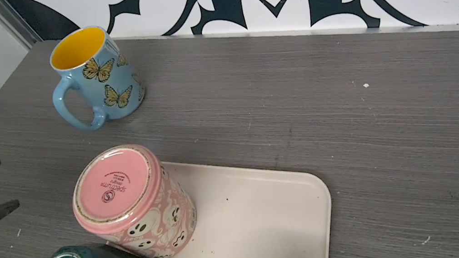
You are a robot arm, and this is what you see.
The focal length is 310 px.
**If the pink mug at <118, 188> is the reference, is the blue mug at <96, 76> farther from the camera or closer?**
Farther.

**With the pink mug at <118, 188> as the goal, is the required motion of the tray at <275, 208> to the left or to the right in the image?**
Left.

**Please state whether the pink mug at <118, 188> is down or up from the blue mug at <96, 76> in the image frame.**
Down.

**In the image, should the blue mug at <96, 76> move up or down to reach the tray at <275, 208>?**
Down.

**If the robot picked up the blue mug at <96, 76>, which horizontal direction would it need to carry it to reach the tray at <275, 208>?**
Right.

